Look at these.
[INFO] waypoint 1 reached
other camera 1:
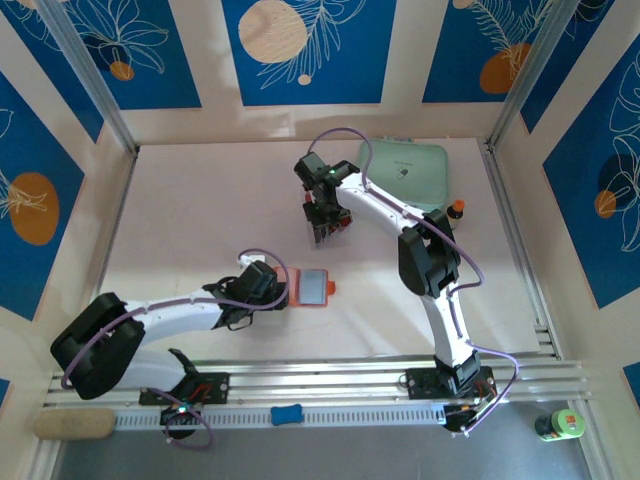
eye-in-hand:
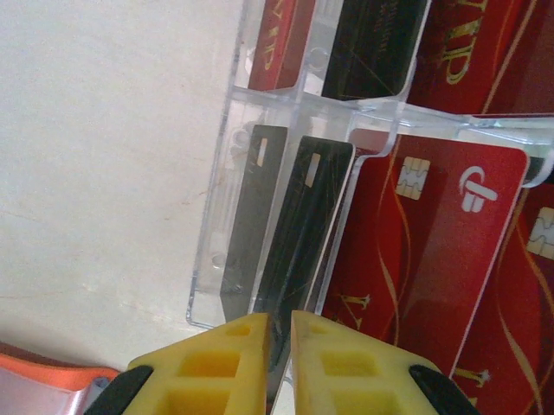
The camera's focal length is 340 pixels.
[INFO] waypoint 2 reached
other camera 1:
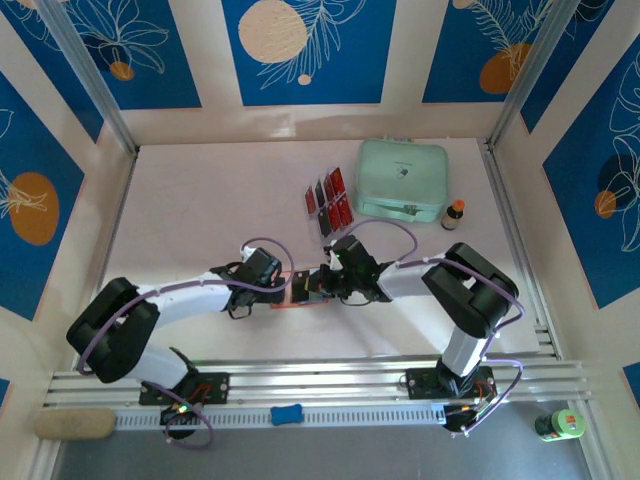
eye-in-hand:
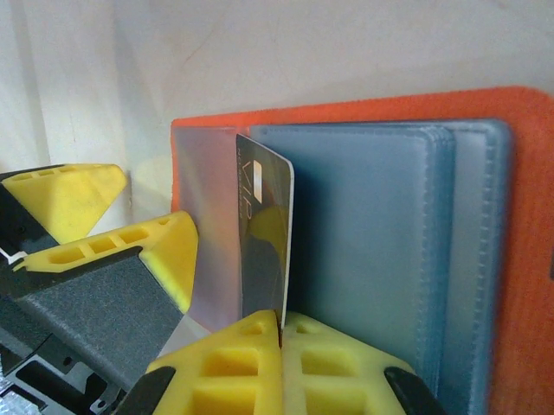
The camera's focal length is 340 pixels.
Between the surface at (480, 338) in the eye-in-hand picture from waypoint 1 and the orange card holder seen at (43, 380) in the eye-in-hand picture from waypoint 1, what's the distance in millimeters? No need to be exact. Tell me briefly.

Roughly 196 mm in a straight line.

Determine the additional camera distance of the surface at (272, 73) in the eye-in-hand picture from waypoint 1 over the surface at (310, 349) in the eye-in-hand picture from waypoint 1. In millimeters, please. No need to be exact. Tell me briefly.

About 57 mm.

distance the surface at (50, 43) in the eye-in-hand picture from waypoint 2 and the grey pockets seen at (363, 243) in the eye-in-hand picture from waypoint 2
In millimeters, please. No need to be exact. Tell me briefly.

~426 mm

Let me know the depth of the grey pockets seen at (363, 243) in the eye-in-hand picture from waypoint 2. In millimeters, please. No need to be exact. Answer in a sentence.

It's 75 mm away.

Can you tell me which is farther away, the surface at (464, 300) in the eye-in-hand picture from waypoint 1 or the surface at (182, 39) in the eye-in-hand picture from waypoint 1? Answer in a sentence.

That would be the surface at (182, 39) in the eye-in-hand picture from waypoint 1.

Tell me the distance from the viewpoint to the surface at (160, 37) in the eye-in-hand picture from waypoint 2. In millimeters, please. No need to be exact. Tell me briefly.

Looks like 157 mm.

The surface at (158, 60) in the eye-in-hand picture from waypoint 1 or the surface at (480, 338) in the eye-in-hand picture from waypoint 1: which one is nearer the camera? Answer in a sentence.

The surface at (480, 338) in the eye-in-hand picture from waypoint 1 is nearer the lens.

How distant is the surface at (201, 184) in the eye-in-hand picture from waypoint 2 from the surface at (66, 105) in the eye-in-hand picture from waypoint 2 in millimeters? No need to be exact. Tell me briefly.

Looks like 296 mm.

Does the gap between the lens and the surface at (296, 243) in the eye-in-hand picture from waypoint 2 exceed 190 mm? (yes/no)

No

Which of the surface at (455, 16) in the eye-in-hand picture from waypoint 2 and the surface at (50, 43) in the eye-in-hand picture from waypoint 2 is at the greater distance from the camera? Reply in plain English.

The surface at (50, 43) in the eye-in-hand picture from waypoint 2, I'd say.

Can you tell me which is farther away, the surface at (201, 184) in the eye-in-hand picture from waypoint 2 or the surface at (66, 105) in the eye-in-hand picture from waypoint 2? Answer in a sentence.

It's the surface at (66, 105) in the eye-in-hand picture from waypoint 2.

